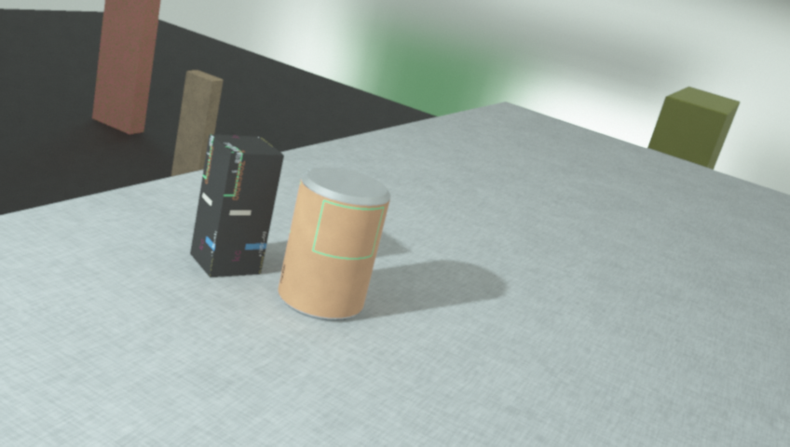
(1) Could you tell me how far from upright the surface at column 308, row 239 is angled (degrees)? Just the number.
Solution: 0
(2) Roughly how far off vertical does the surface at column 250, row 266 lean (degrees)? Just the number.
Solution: 0
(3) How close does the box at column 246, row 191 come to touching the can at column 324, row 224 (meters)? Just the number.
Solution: 0.024
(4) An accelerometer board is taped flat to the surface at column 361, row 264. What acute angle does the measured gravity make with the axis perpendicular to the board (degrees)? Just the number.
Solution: 90
